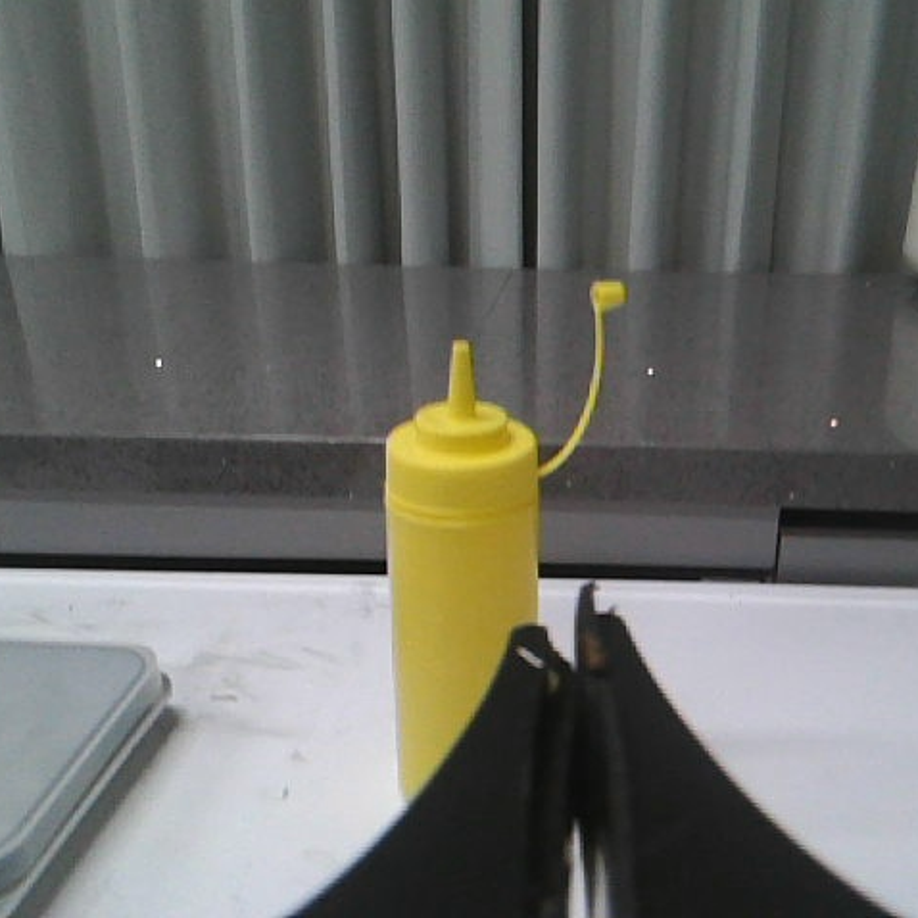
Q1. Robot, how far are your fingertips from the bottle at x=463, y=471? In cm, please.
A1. 24.1

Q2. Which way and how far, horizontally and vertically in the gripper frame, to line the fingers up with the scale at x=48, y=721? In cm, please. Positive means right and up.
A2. (-22.2, -18.9)

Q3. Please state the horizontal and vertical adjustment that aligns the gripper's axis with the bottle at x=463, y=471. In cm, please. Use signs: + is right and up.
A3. (-3.8, -6.6)

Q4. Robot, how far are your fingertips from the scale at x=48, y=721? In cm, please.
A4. 38.0

